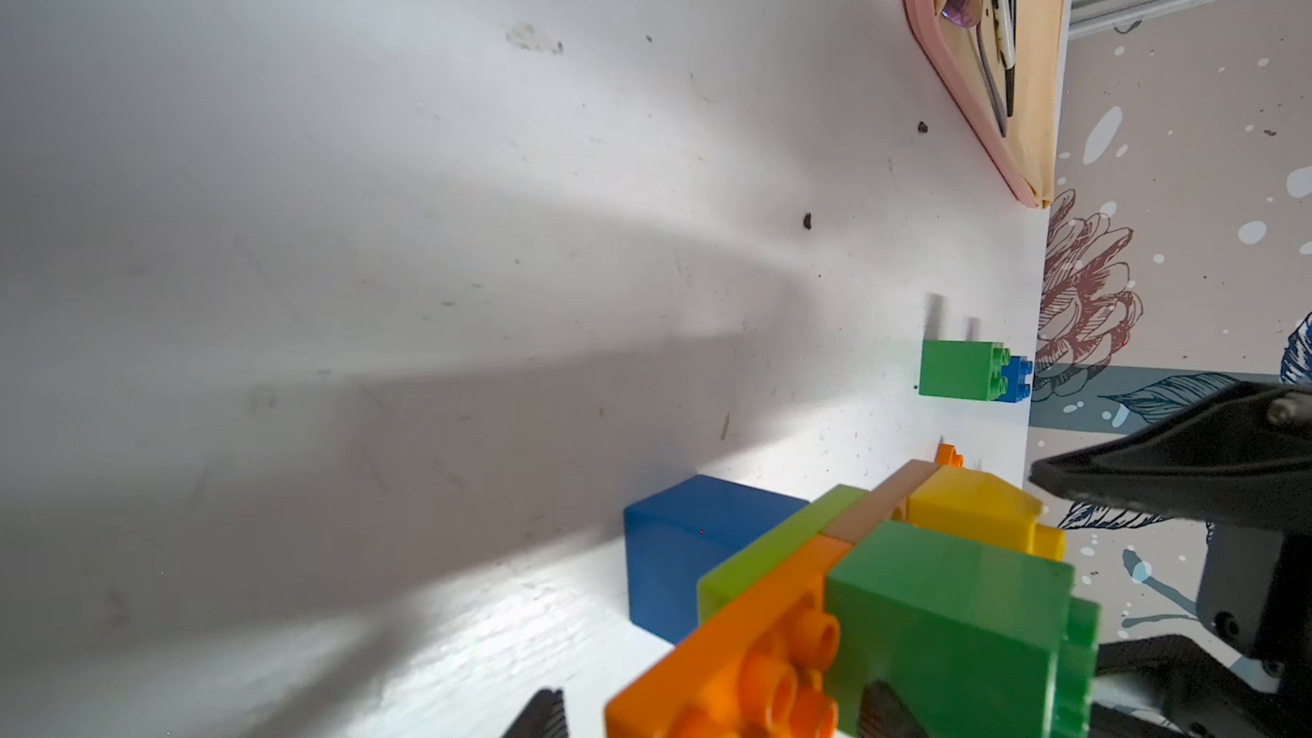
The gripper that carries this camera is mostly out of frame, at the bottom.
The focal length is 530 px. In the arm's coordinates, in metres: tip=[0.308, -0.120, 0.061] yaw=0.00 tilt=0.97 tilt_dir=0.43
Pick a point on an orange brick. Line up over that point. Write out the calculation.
Orange brick: pixel (717, 730)
Where the gripper would land: (708, 708)
Error right in the picture ~ -0.014 m
Error up in the picture ~ 0.009 m (measured parallel to the ground, though from here the point appears below the landing spot)
Picture right, in the arm's axes = (cos(yaw), sin(yaw)) = (cos(0.00), sin(0.00)) = (1.000, 0.000)
Picture up, in the arm's axes = (-sin(yaw), cos(yaw)) = (0.000, 1.000)
Move = error right * picture right + error up * picture up = -0.014 * (1.000, 0.000) + 0.009 * (0.000, 1.000) = (-0.014, 0.009) m
New position = tip + move = (0.308, -0.120) + (-0.014, 0.009) = (0.294, -0.111) m
Distance to move = sqrt((-0.014)**2 + 0.009**2) = 0.017 m
Lined up before moving (within 0.02 m)? 0.017 < 0.02, so yes
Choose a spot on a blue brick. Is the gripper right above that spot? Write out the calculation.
Blue brick: pixel (691, 551)
Where the gripper would land: (708, 708)
Error right in the picture ~ 0.027 m (measured parallel to the ground, though from here the point appears left of the landing spot)
Error up in the picture ~ 0.013 m
Picture right, in the arm's axes = (cos(yaw), sin(yaw)) = (cos(0.00), sin(0.00)) = (1.000, 0.000)
Picture up, in the arm's axes = (-sin(yaw), cos(yaw)) = (0.000, 1.000)
Move = error right * picture right + error up * picture up = 0.027 * (1.000, 0.000) + 0.013 * (0.000, 1.000) = (0.027, 0.013) m
New position = tip + move = (0.308, -0.120) + (0.027, 0.013) = (0.335, -0.107) m
Distance to move = sqrt(0.027**2 + 0.013**2) = 0.030 m
Lined up (within 0.02 m)? 0.030 >= 0.02, so no
